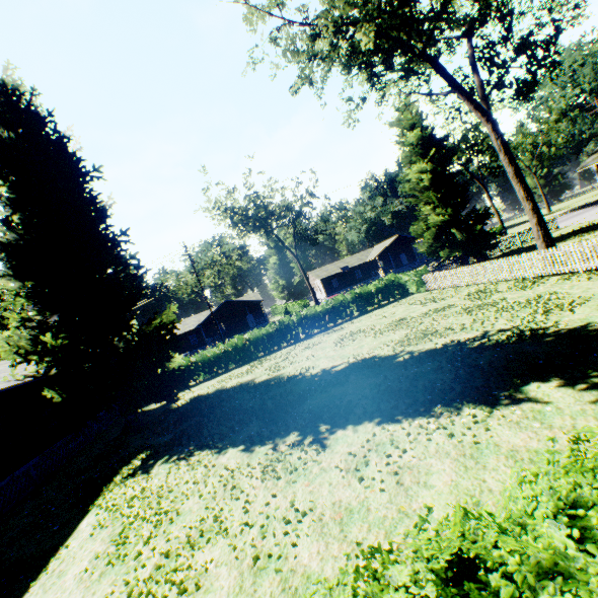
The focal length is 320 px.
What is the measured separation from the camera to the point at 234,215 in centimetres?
4523

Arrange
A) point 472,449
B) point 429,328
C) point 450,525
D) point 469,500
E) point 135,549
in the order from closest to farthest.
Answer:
1. point 450,525
2. point 469,500
3. point 472,449
4. point 135,549
5. point 429,328

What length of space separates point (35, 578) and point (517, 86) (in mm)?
28028

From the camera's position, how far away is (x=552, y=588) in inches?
71.2

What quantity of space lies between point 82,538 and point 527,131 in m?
88.7

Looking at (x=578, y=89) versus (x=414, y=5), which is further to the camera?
(x=578, y=89)

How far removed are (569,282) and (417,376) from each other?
9.01 metres

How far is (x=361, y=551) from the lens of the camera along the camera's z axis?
2.35m

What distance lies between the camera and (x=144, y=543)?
22.3 ft

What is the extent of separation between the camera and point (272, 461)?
8.23 meters

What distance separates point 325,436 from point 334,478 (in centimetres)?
187

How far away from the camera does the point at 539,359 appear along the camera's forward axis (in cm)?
810

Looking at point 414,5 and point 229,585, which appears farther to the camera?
point 414,5

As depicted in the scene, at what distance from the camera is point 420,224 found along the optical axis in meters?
31.2

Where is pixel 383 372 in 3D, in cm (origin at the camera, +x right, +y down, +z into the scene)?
(300, 261, 1156)

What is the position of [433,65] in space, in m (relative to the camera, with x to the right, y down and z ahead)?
(7.01, -12.19, 16.97)

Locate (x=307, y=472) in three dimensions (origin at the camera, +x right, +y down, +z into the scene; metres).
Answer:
(0.19, 3.83, 7.15)

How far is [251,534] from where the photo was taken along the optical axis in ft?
19.3

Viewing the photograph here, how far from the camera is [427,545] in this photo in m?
2.26

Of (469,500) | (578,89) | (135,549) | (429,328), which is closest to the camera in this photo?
(469,500)

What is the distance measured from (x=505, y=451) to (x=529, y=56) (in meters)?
19.3

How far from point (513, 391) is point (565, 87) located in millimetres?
101962
